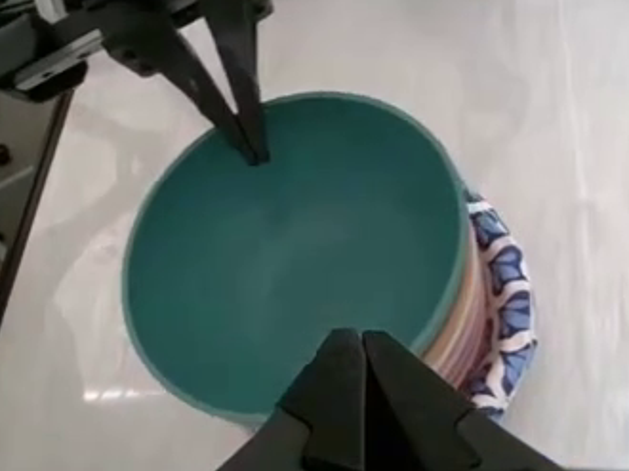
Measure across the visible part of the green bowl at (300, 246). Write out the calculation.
True size ≈ 15.0 cm
Edges: (127, 318), (458, 181)
Size in pixels = √((458 − 127)² + (318 − 181)²) = 358 px
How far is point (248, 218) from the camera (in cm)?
30.7
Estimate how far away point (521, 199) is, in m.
0.400
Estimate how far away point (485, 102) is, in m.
0.437
